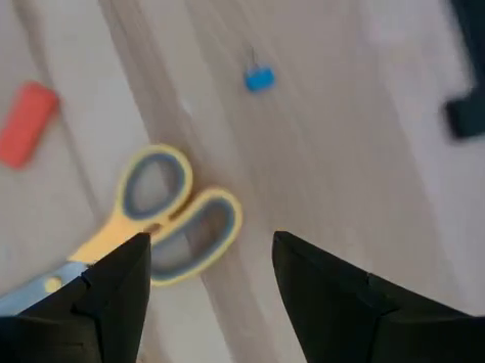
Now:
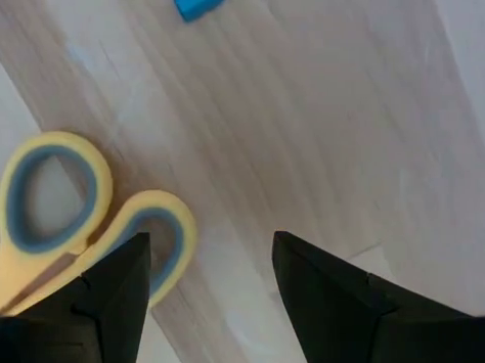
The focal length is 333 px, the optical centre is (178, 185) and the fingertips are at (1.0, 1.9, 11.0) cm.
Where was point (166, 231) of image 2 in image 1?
[222, 216]
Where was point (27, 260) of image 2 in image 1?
[129, 224]
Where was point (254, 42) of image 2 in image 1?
[290, 109]
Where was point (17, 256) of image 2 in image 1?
[124, 220]
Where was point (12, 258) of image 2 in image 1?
[121, 221]
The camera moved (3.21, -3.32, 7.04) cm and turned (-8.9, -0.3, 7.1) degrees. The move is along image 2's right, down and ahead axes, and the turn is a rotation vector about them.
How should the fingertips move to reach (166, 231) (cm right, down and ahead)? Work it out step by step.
Match in image 1: (222, 216)
Lens distortion: small
With the camera's turn undone = (222, 216) rotated by (8.9, 0.3, -7.1) degrees = (224, 159)
Disparity in y = 159 - 231 = -72 px
Pixels from centre = 159 - 185 = -26 px
Depth = (focal length * move down - pixels from centre * move ahead) / disparity = (333 * (-3.32) - (-26) * 7.04) / (-72) = (-1105.56 - (-183.04)) / (-72) = -922.52 / (-72) = 12.8 cm
Right of the camera = (x - centre x) * depth / focal length = (166 - 178) * 12.8 / 333 = -0.5 cm
Down from the camera = (y - centre y) * depth / focal length = (231 - 185) * 12.8 / 333 = 1.8 cm
Offset = (right, down, depth) - fingertips = (-0.5, 1.8, 12.8) - (1.0, 1.9, 11.0) = (-1.5, -0.1, 1.8) cm
Would the fingertips close on that exact spot? no
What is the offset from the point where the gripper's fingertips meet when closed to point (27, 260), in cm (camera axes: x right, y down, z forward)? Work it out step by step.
Match in image 1: (129, 224)
Lens distortion: small
With the camera's turn undone = (129, 224) rotated by (8.9, 0.3, -7.1) degrees = (133, 178)
Disparity in x = 133 - 27 = 106 px
Pixels from centre = 133 - 178 = -45 px
Depth = (focal length * move right - pixels from centre * move ahead) / disparity = (333 * 3.21 - (-45) * 7.04) / 106 = (1068.93 - (-316.8)) / 106 = 1385.73 / 106 = 13.1 cm
Right of the camera = (x - centre x) * depth / focal length = (27 - 178) * 13.1 / 333 = -5.9 cm
Down from the camera = (y - centre y) * depth / focal length = (260 - 185) * 13.1 / 333 = 3.0 cm
Offset = (right, down, depth) - fingertips = (-5.9, 3.0, 13.1) - (1.0, 1.9, 11.0) = (-6.9, 1.1, 2.1) cm
Would the fingertips close on that exact spot? no
